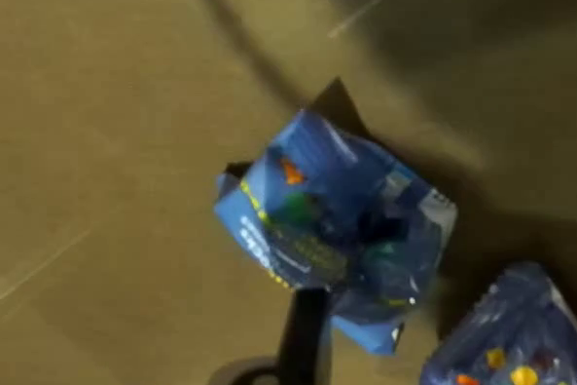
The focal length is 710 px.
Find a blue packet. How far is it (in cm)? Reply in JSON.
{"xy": [335, 216], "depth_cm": 17.1}
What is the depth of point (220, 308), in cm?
24.3
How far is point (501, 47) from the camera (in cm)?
15.0
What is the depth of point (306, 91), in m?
0.176
